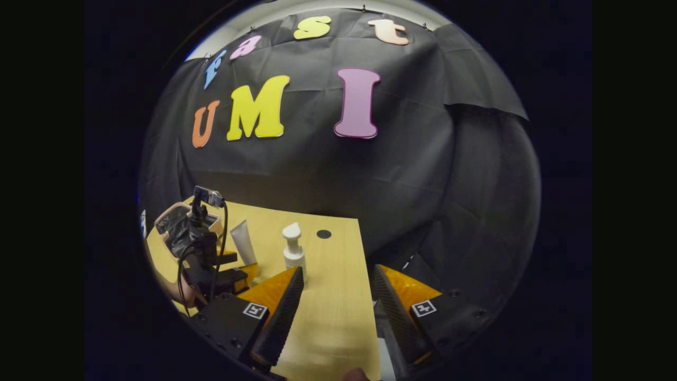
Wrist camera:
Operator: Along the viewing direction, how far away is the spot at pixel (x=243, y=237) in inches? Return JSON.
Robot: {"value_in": 13.8}
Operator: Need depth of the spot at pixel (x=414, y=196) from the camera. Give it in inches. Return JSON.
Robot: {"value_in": 28.7}
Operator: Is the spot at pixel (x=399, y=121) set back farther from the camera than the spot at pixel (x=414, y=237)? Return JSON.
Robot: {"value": false}
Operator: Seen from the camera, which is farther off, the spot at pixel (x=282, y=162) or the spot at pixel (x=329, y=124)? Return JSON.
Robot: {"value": "spot at pixel (x=282, y=162)"}
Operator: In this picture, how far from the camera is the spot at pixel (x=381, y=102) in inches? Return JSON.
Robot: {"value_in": 21.7}
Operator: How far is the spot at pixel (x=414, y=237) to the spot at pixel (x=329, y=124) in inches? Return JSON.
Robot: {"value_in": 28.8}
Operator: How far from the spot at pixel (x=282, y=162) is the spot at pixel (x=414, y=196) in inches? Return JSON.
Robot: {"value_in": 23.8}
